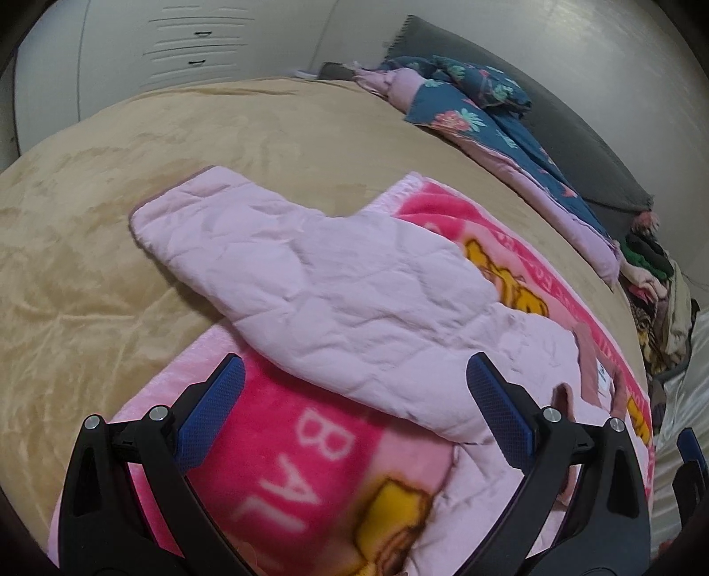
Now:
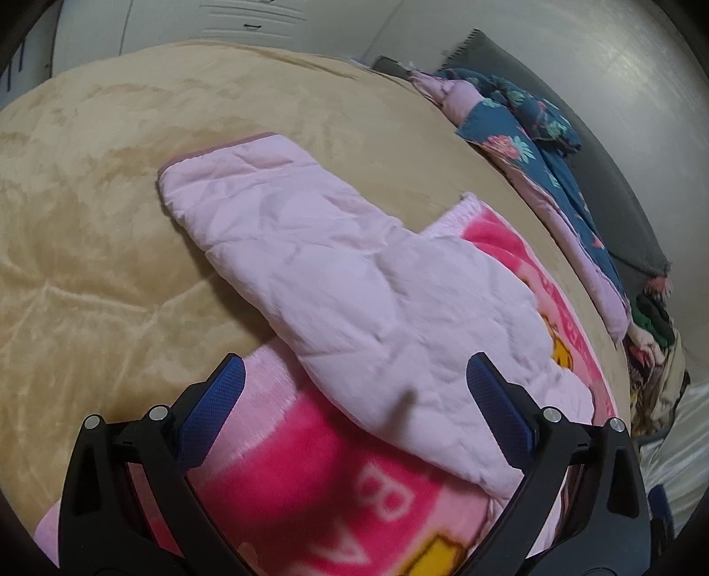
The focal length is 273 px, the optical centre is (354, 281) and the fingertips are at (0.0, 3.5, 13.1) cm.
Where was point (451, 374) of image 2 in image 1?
[354, 319]
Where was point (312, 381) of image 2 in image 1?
[245, 340]
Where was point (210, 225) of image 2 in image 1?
[167, 246]
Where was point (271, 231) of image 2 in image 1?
[208, 240]
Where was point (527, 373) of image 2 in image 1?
[455, 314]
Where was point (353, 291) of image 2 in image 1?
[266, 268]
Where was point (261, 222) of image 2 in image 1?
[202, 235]
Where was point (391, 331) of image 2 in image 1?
[298, 292]
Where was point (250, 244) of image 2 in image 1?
[194, 252]
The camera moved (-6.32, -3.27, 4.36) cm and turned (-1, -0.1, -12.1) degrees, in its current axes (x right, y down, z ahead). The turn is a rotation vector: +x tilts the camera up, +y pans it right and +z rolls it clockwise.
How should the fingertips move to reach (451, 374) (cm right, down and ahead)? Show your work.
In image 1: (354, 319)
Lens distortion: too large to triangulate
Depth by eye ≈ 14.8 cm
Right of the camera ≈ 5.8 cm
Down from the camera ≈ 5.5 cm
Offset = (right, down, depth) − fingertips = (5.8, 5.5, 14.8) − (0.0, 3.5, 13.1) = (5.8, 2.0, 1.7) cm
Would the fingertips close on that exact spot? no
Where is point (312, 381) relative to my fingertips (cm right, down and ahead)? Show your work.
In image 1: (245, 340)
Lens distortion: too large to triangulate
Depth by eye ≈ 14.2 cm
Right of the camera ≈ -2.3 cm
Down from the camera ≈ 5.5 cm
Offset = (right, down, depth) − fingertips = (-2.3, 5.5, 14.2) − (0.0, 3.5, 13.1) = (-2.3, 2.0, 1.1) cm
Would the fingertips close on that exact spot? no
